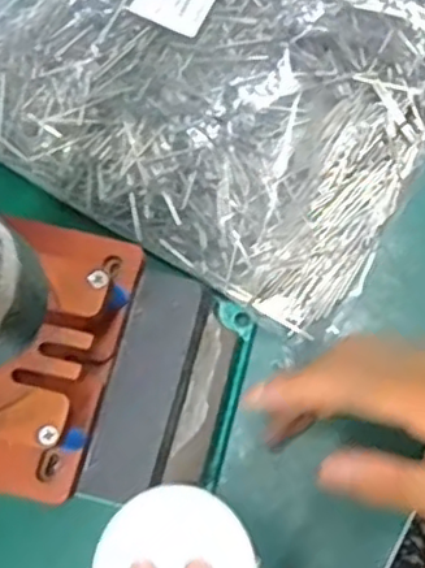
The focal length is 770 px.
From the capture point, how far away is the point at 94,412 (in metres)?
0.330

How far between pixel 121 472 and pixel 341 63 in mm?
234

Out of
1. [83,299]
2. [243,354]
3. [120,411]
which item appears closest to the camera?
[83,299]

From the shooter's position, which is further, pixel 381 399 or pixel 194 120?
pixel 194 120

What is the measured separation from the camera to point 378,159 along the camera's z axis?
0.403 m

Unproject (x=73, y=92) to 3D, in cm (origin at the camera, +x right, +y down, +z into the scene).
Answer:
(-7.2, -9.9, 40.4)

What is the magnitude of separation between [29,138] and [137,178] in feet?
0.201

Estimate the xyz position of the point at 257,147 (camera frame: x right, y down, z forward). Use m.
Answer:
(0.024, -0.072, 0.400)

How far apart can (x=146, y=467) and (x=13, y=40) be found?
23.8cm

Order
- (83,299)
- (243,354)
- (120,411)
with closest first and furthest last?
(83,299)
(120,411)
(243,354)

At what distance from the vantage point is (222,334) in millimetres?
372

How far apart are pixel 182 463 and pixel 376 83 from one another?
219 mm

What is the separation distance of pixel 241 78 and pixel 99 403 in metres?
0.180

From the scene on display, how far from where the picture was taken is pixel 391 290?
39.6 centimetres

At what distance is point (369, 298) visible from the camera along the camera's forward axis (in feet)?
1.296

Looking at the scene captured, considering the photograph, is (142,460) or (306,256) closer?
(142,460)

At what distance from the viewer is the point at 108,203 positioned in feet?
1.322

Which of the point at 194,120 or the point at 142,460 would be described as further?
the point at 194,120

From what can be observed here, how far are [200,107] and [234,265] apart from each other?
3.30 inches

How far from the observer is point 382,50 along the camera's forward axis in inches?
15.80

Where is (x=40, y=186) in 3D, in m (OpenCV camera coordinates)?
(-0.090, -0.052, 0.419)

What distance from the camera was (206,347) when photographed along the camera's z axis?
0.370m

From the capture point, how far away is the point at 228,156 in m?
0.399
